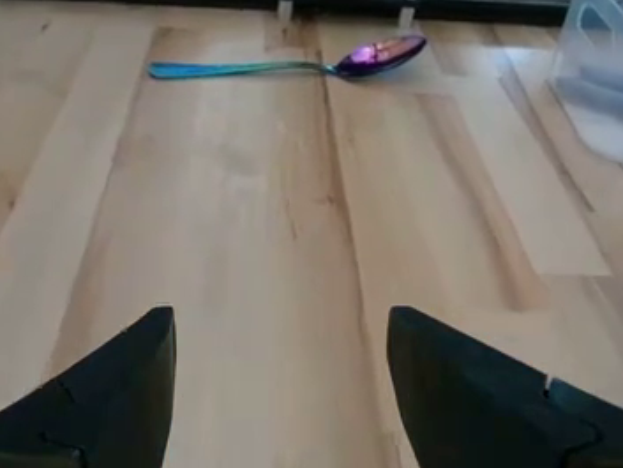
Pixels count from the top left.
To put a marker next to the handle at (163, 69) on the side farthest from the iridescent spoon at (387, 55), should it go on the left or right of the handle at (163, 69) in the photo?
left
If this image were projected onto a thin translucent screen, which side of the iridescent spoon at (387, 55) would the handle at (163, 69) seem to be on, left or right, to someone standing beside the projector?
left
